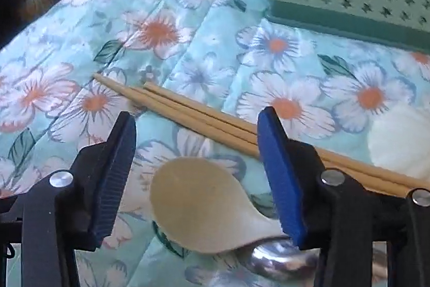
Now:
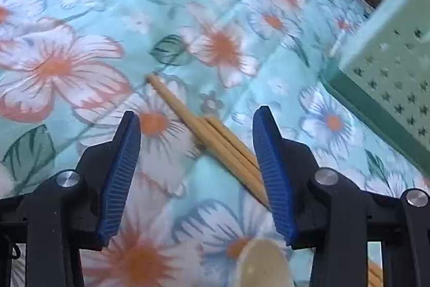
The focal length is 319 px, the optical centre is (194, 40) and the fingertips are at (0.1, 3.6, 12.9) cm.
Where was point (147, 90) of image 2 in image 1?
[92, 84]
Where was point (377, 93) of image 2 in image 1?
[316, 1]
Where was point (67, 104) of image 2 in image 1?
[42, 112]
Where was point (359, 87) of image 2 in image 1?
[298, 4]
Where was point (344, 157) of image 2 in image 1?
[291, 70]
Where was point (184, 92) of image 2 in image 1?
[122, 75]
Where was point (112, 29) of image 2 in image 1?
[65, 57]
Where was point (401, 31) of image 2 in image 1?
out of view
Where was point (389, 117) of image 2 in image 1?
[345, 16]
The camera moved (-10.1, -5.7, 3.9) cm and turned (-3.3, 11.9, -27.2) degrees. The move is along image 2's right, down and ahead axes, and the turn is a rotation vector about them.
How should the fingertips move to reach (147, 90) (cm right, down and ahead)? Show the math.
Match in image 1: (92, 84)
Lens distortion: small
Without the rotation = (92, 84) rotated by (3.3, -11.9, 27.2) degrees = (10, -3)
Parallax in x = 10 - 147 = -137 px
Pixels from centre = 10 - 194 = -184 px
Depth = (focal length * move right - pixels from centre * move ahead) / parallax = (319 * (-10.1) - (-184) * 3.9) / (-137) = (-3221.9 - (-717.6)) / (-137) = -2504.3 / (-137) = 18.3 cm
Right of the camera = (x - centre x) * depth / focal length = (147 - 194) * 18.3 / 319 = -2.7 cm
Down from the camera = (y - centre y) * depth / focal length = (90 - 40) * 18.3 / 319 = 2.9 cm
From the fingertips = (right, down, depth) - fingertips = (-2.7, 2.9, 18.3) - (0.1, 3.6, 12.9) = (-2.8, -0.7, 5.4) cm
Between the fingers? no
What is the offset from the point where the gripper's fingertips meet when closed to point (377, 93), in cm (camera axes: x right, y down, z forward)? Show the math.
Match in image 1: (316, 1)
Lens distortion: too large to triangulate
Depth ≈ 24.7 cm
Right of the camera ≈ 16.2 cm
Down from the camera ≈ 4.7 cm
From the fingertips = (right, down, depth) - fingertips = (16.2, 4.7, 24.7) - (0.1, 3.6, 12.9) = (16.1, 1.1, 11.8) cm
Between the fingers? no
